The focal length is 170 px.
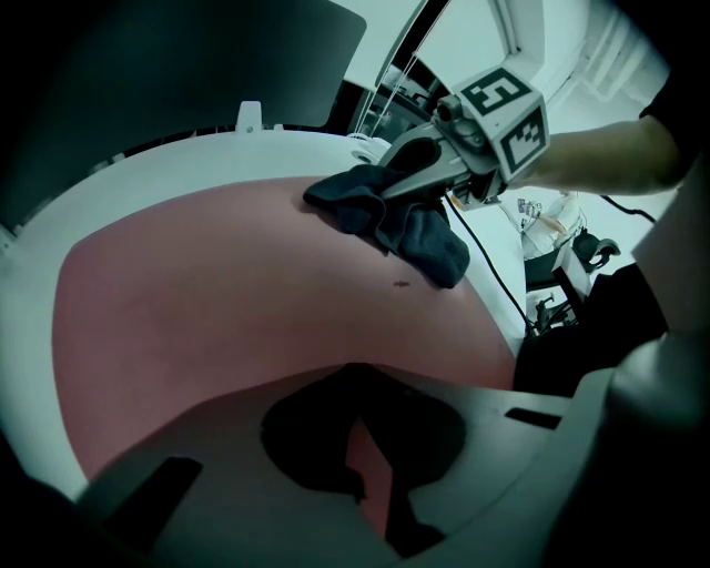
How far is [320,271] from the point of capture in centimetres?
12.6

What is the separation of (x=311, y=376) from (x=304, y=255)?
87 millimetres

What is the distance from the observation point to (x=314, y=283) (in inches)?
4.68

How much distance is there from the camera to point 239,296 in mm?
93

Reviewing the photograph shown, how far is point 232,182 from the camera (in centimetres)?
13.5

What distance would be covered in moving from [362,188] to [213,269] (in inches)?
5.58

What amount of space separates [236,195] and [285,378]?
0.16m

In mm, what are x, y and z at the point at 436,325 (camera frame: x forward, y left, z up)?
(150, -79, -41)

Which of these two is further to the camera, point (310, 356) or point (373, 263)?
point (373, 263)

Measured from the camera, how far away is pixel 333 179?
0.15m

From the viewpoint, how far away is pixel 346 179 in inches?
6.10

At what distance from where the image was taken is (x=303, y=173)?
185mm

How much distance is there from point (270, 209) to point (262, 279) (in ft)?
0.24

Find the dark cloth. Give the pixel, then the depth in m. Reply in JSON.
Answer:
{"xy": [413, 227], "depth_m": 0.166}

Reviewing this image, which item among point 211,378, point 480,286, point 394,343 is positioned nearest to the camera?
point 211,378

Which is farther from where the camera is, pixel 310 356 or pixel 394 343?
pixel 394 343

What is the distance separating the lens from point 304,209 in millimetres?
152

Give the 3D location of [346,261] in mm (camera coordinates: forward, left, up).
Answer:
(141, 7, 18)
